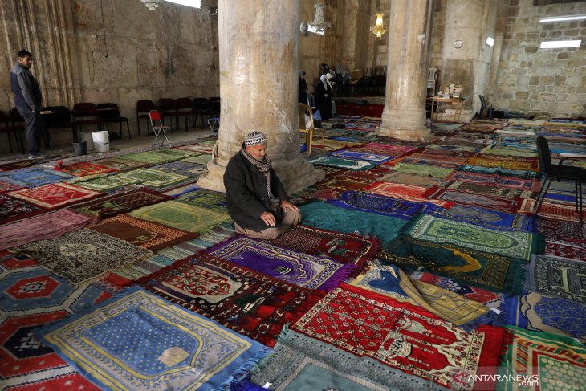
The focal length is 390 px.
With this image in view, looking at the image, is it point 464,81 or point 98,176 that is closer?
point 98,176

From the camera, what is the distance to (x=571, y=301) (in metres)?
2.69

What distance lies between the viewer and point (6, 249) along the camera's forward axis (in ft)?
11.0

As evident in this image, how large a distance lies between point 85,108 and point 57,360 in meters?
7.30

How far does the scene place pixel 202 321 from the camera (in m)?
2.43

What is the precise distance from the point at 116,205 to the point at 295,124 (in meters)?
2.44

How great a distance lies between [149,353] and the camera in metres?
2.14

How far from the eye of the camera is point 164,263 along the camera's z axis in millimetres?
3182

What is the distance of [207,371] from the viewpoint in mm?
2029

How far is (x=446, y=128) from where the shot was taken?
11.5 meters

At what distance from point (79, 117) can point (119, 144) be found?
966 millimetres

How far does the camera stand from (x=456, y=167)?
6.75 m

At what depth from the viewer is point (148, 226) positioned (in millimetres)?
3934

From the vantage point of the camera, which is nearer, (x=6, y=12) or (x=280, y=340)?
(x=280, y=340)

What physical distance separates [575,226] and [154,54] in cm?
927

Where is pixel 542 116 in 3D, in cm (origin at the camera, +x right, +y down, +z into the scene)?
(945, -298, 1480)

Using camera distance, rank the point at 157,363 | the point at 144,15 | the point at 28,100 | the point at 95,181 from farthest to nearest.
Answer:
1. the point at 144,15
2. the point at 28,100
3. the point at 95,181
4. the point at 157,363

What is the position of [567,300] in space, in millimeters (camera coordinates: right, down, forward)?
(1897, 728, 2699)

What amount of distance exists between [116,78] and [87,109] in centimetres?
117

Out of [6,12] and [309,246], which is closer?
[309,246]

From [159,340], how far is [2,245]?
2177 millimetres

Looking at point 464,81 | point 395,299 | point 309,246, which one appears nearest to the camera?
point 395,299

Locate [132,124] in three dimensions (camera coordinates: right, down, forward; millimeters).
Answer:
(-3923, -1722, 9508)
